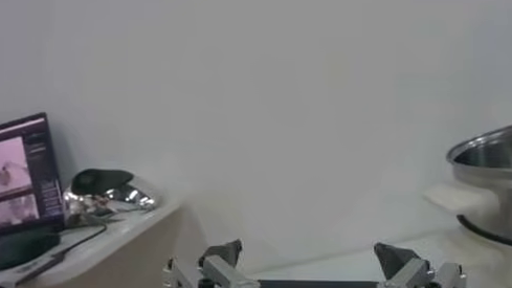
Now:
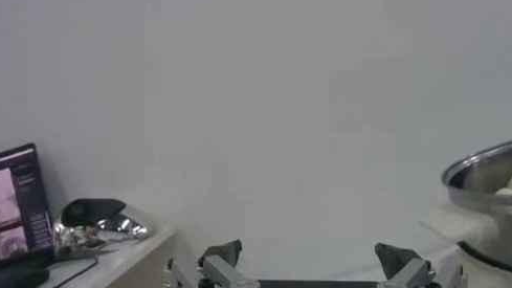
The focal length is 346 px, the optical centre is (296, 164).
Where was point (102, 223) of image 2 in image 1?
[110, 193]
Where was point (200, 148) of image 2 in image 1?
[208, 123]
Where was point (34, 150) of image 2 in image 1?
[45, 119]
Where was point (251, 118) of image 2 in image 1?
[260, 95]
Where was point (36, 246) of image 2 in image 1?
[46, 213]
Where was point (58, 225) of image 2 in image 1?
[68, 194]
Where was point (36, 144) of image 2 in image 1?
[47, 113]
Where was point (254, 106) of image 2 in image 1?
[263, 83]
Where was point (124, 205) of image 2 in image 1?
[131, 177]
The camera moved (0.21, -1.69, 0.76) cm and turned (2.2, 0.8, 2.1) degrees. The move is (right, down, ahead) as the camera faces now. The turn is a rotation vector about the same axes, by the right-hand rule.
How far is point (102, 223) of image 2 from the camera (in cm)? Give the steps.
Same point in image 1: (110, 193)
Lens distortion: small
Corrected for the turn = (110, 193) rotated by (-2.2, -0.8, -2.1) degrees = (104, 214)
Disparity in y = 214 - 223 = -9 px, too small to triangulate
Estimated depth ≈ 64.4 cm
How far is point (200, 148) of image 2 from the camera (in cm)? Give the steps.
Same point in image 1: (208, 123)
Lens distortion: small
Corrected for the turn = (208, 123) rotated by (-2.2, -0.8, -2.1) degrees = (202, 140)
Disparity in y = 140 - 148 = -8 px, too small to triangulate
Estimated depth ≈ 70.4 cm
